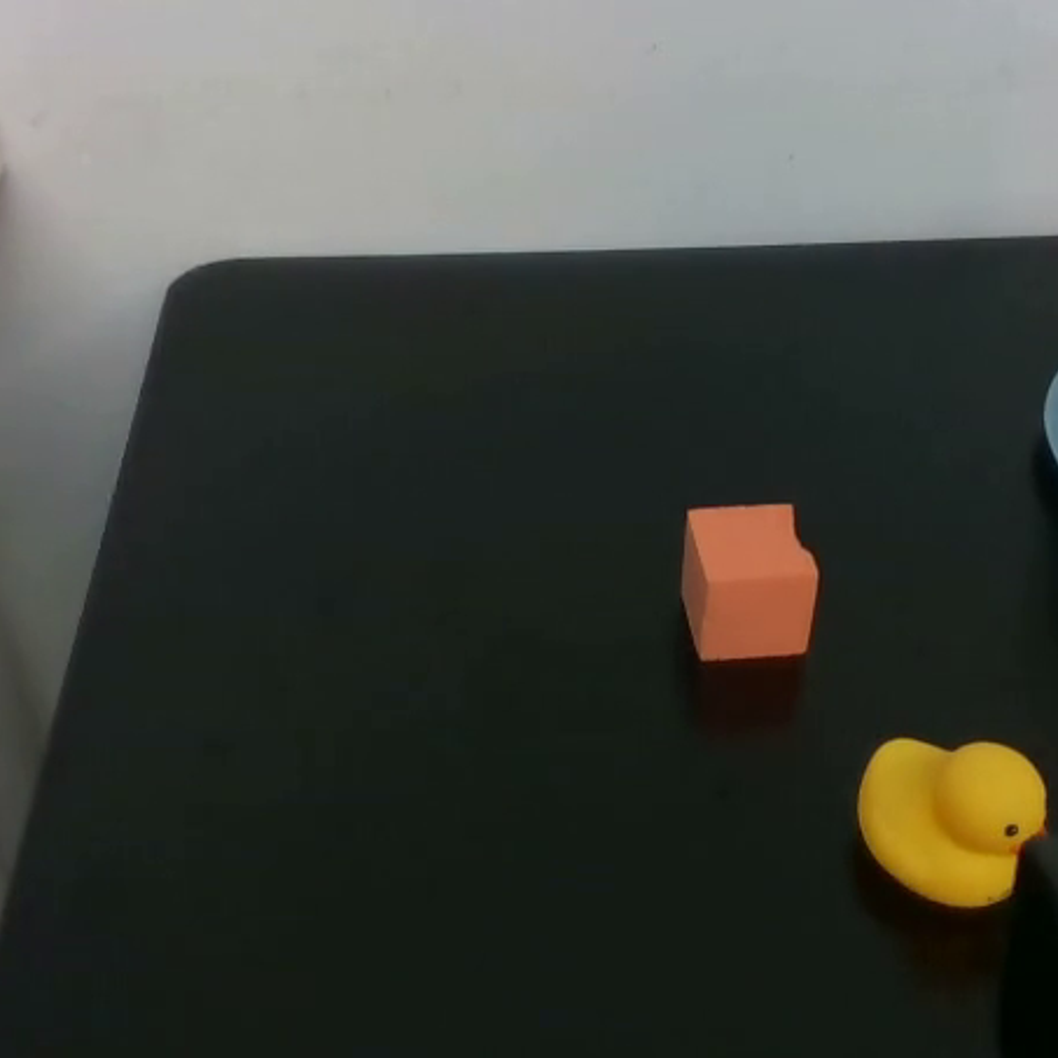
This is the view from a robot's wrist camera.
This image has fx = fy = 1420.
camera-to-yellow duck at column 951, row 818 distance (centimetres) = 40.9
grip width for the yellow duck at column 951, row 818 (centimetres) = 5.2
